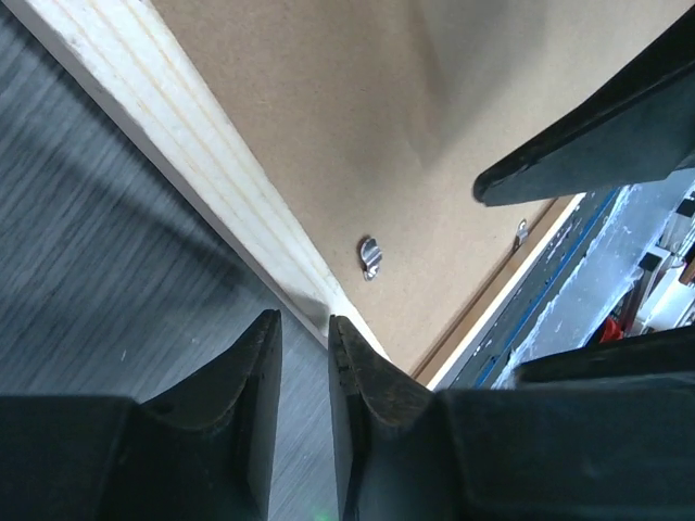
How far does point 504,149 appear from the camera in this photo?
0.715 ft

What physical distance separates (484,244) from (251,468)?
0.20 m

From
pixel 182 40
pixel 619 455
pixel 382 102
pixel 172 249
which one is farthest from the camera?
pixel 382 102

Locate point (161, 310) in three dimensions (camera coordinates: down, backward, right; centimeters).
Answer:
(1.4, -12.5, -5.1)

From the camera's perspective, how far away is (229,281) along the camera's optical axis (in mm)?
139

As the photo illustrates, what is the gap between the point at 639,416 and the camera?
0.03 meters

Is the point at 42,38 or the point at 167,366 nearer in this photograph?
the point at 42,38

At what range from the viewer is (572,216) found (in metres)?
0.39

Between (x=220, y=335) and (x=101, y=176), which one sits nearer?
(x=101, y=176)

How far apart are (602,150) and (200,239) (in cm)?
12.1

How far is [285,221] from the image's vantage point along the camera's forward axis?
11.8 centimetres

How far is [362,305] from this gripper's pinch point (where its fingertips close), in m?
0.04

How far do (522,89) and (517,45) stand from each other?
0.02 meters

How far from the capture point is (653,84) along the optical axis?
0.413ft

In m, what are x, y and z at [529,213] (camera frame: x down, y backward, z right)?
(-0.027, -0.278, 0.104)

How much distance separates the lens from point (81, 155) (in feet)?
0.30

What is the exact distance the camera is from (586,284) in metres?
0.56

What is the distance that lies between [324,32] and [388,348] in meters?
0.15

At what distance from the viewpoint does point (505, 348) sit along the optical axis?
0.43 m

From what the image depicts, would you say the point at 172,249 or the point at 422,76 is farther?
the point at 422,76

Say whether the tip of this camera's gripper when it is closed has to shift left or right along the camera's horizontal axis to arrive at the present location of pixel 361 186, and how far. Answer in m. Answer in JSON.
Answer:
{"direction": "right", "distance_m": 0.019}

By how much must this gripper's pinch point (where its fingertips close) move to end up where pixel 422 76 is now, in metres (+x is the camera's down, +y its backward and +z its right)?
(-0.078, -0.005, 0.039)

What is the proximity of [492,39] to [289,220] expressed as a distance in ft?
0.36

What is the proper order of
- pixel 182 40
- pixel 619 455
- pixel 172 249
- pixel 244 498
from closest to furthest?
1. pixel 619 455
2. pixel 244 498
3. pixel 182 40
4. pixel 172 249

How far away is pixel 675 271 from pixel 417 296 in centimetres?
101.1

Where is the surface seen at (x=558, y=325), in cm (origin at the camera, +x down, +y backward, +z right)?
(7.5, -56.4, 24.4)

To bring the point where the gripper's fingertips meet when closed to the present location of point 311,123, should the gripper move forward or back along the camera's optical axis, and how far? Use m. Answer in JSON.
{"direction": "back", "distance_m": 0.022}
